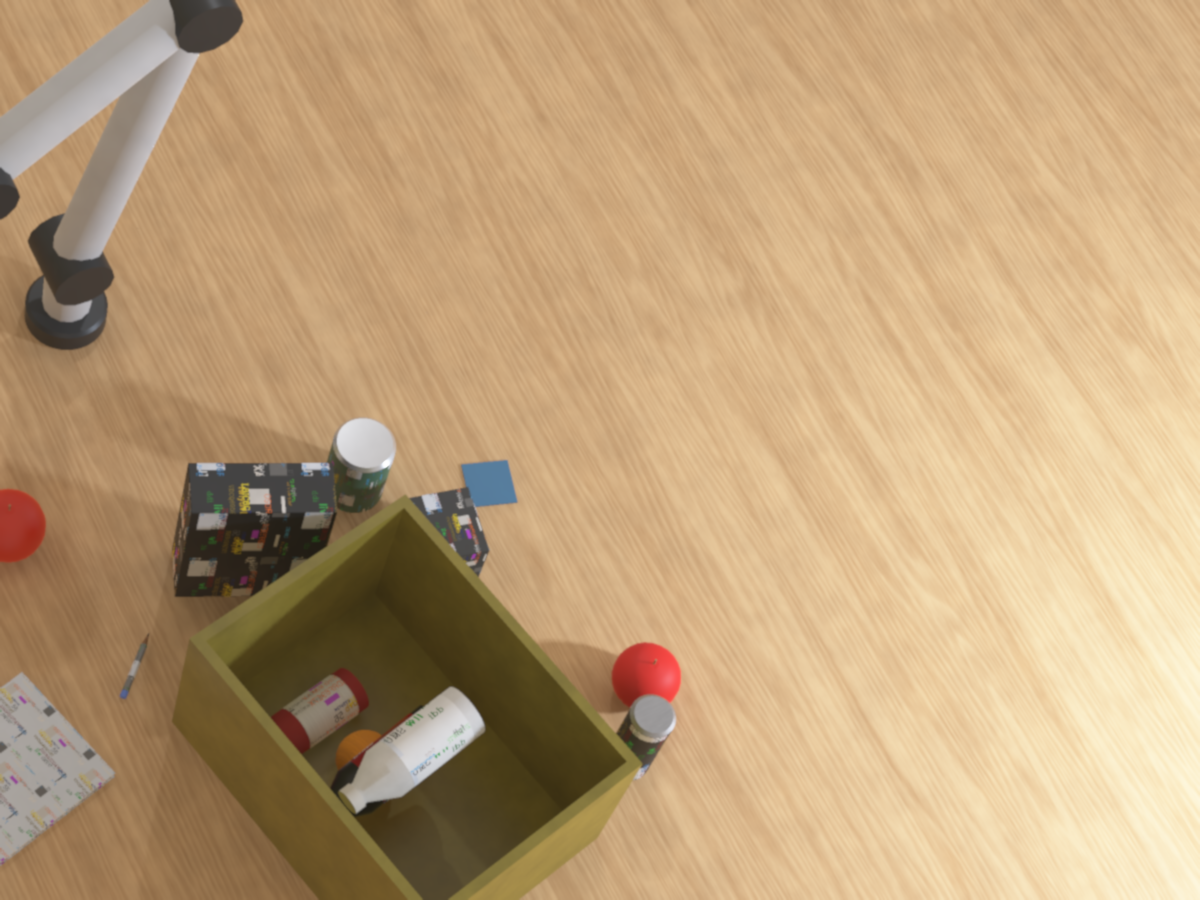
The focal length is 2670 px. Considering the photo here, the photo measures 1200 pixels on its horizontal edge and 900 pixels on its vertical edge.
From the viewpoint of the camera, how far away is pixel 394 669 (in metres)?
3.085

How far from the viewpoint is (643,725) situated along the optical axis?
2.975 m

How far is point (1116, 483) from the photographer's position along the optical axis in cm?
344.6

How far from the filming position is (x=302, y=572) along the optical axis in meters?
2.877

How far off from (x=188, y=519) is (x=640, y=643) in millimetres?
553

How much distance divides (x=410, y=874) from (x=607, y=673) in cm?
35.3

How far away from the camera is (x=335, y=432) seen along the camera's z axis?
10.178 ft

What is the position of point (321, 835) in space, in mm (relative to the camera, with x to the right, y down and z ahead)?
(-294, 408, 2818)

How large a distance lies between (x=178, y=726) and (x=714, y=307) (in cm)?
91.3

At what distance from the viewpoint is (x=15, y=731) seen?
9.639 feet

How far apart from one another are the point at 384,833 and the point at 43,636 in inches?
17.55

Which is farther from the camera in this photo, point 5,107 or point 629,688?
point 5,107

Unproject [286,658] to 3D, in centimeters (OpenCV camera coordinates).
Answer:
(-36.0, 23.9, 306.2)

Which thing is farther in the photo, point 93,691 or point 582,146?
point 582,146

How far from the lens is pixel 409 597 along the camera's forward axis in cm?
305.8

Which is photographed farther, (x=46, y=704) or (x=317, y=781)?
(x=46, y=704)

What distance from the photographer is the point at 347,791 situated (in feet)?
9.290

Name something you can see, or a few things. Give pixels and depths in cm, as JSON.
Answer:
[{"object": "can", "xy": [647, 728], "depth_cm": 297.4}]
